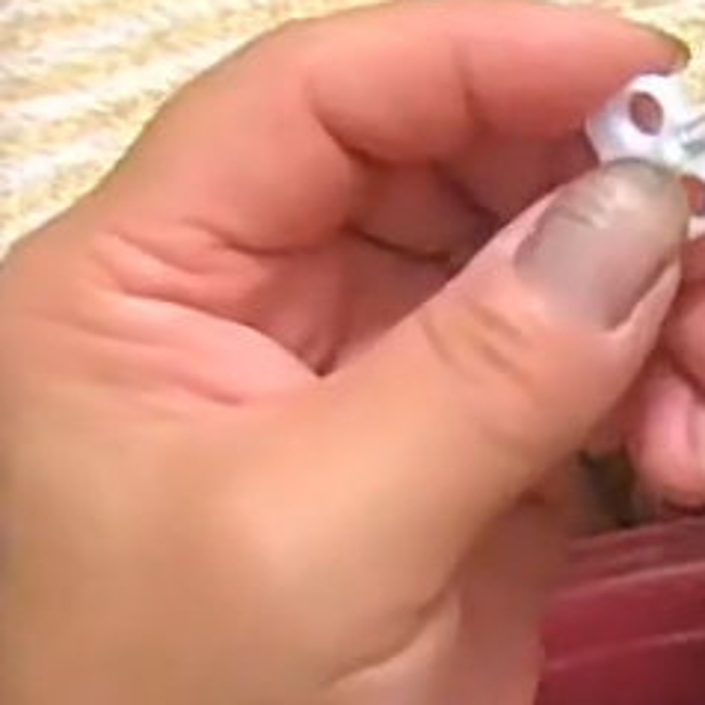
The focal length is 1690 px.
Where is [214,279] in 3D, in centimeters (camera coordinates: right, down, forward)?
(-1.5, -0.8, 18.5)

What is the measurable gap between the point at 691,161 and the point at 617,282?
15mm

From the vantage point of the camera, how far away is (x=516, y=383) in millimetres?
172

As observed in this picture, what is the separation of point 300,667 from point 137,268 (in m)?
0.048

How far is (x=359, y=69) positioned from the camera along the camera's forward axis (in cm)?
18.0

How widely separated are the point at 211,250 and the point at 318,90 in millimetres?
21

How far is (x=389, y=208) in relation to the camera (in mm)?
201

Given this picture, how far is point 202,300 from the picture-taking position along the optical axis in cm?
18.6

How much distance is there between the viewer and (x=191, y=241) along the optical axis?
0.184 m

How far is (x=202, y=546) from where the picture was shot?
165 millimetres

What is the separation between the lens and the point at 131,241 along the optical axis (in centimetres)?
18.6

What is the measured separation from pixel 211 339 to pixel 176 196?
0.016m

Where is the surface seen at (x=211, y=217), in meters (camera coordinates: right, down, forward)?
(-0.015, -0.015, 0.184)

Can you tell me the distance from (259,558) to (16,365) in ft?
0.133

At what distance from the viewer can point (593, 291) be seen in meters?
0.177

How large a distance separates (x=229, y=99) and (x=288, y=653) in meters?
0.060

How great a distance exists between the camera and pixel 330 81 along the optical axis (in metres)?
0.181

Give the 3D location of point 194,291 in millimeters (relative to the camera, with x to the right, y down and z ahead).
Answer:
(-17, -7, 185)
